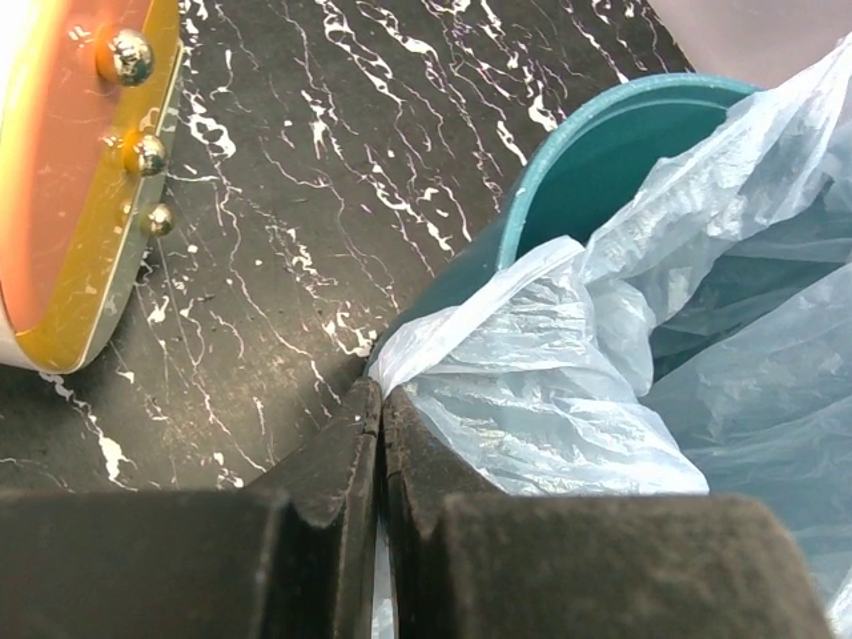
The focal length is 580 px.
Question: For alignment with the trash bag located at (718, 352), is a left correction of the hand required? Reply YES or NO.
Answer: NO

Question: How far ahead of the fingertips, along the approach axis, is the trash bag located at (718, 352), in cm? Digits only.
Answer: 8.2

